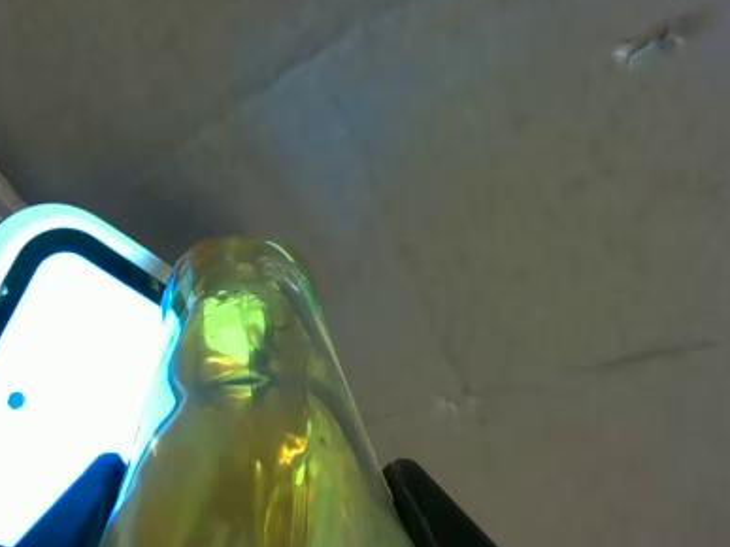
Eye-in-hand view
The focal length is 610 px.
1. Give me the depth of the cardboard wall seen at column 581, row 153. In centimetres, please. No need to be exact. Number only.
18
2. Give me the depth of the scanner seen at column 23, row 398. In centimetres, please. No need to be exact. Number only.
14
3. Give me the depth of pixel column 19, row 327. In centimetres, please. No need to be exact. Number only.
14
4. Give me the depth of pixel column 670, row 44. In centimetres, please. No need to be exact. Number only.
16
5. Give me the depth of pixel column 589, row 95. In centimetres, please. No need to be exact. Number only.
17
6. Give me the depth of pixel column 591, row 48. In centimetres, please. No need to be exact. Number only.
17
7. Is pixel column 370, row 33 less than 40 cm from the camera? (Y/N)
Y
